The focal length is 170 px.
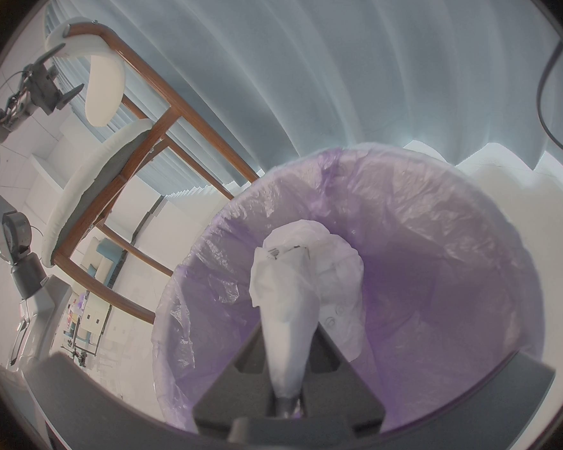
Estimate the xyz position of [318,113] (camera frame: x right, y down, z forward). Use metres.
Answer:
(0.096, -0.297, 0.384)

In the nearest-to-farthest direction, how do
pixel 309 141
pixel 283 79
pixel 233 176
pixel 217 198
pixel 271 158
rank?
1. pixel 283 79
2. pixel 309 141
3. pixel 271 158
4. pixel 233 176
5. pixel 217 198

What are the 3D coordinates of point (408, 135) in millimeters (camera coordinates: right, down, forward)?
(316, -225, 315)

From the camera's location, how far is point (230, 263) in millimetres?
151

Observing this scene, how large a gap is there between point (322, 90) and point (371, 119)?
149mm

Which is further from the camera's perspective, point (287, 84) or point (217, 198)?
point (217, 198)

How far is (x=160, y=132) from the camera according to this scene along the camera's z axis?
0.884 feet

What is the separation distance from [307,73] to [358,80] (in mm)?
146

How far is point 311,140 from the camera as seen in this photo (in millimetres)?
437

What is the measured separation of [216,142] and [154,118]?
1.506 ft

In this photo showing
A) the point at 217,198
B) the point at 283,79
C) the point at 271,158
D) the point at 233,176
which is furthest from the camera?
the point at 217,198

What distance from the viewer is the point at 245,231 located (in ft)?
0.50

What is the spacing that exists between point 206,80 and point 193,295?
1.841 feet

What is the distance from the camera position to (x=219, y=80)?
1.226 ft

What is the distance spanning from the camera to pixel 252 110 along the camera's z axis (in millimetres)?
452

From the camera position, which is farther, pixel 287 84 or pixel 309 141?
pixel 309 141

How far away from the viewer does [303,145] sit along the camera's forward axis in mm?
446

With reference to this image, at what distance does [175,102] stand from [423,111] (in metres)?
0.51

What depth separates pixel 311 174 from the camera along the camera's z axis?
0.12m

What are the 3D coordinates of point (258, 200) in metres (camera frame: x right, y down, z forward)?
(-0.020, -0.022, 0.142)

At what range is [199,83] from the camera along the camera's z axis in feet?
1.22

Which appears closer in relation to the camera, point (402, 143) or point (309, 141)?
point (402, 143)

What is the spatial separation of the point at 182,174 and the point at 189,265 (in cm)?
133.6
